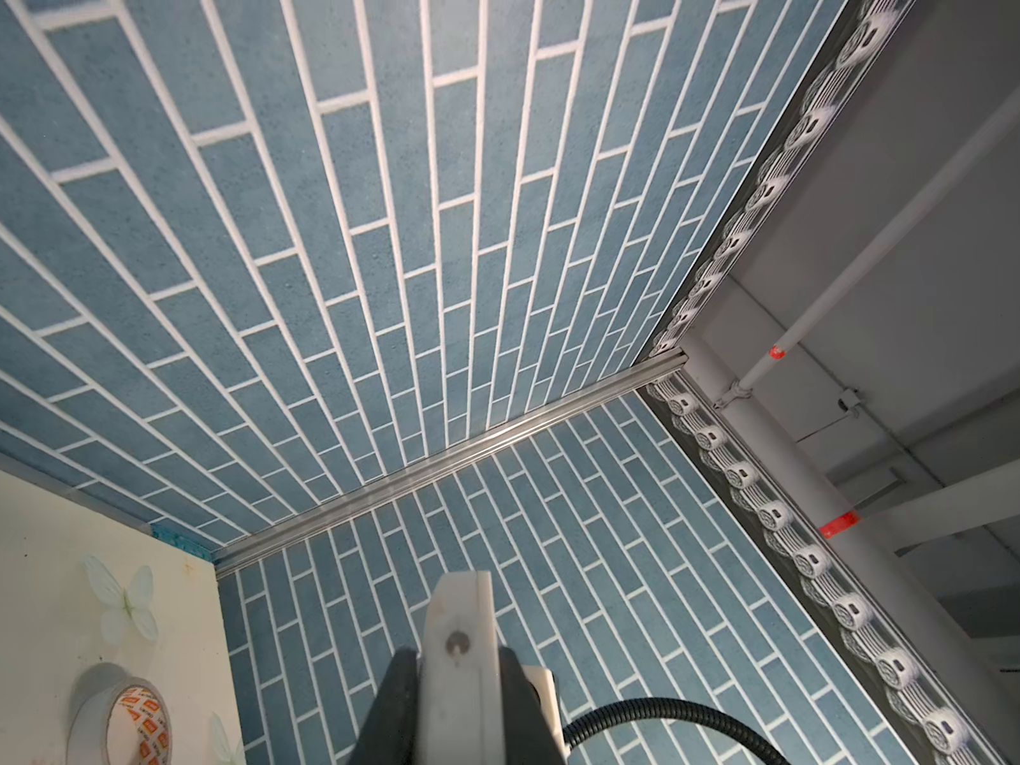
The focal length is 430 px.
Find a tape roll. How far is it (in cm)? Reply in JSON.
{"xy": [138, 728], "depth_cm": 40.3}
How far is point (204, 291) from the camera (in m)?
0.353
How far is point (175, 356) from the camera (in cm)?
39.1
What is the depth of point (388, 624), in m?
0.691
